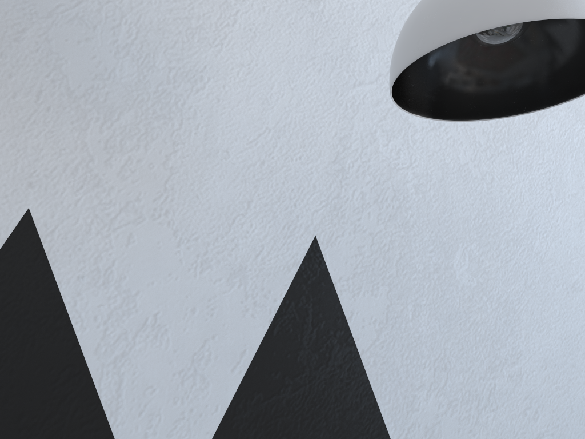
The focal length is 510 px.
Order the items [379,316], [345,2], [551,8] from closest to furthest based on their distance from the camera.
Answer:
[551,8] → [379,316] → [345,2]

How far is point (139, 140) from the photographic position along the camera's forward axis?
57cm

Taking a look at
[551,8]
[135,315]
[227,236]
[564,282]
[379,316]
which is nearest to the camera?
[551,8]

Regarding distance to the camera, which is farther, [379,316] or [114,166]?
[379,316]

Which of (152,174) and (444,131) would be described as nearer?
(152,174)

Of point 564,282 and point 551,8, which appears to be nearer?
point 551,8

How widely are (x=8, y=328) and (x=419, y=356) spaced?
1.55ft

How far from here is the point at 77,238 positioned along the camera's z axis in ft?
1.76

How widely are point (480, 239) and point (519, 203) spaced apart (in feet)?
0.30

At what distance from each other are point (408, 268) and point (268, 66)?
32 cm

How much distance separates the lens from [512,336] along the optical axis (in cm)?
70

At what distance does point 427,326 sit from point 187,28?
480mm

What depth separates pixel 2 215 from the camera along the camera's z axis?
515 mm

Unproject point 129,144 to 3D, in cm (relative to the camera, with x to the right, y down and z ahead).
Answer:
(-18, -9, 57)

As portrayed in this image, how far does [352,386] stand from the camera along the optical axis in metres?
0.61

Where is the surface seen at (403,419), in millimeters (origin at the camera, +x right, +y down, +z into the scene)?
(138, 243, 630)

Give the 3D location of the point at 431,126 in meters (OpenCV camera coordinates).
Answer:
(0.19, -0.14, 0.71)

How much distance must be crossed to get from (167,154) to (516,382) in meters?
0.55

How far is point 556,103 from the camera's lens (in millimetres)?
510

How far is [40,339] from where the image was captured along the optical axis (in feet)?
1.68

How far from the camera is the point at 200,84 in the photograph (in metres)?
0.61

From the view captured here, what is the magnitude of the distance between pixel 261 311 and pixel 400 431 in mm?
232

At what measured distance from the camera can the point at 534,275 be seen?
73cm
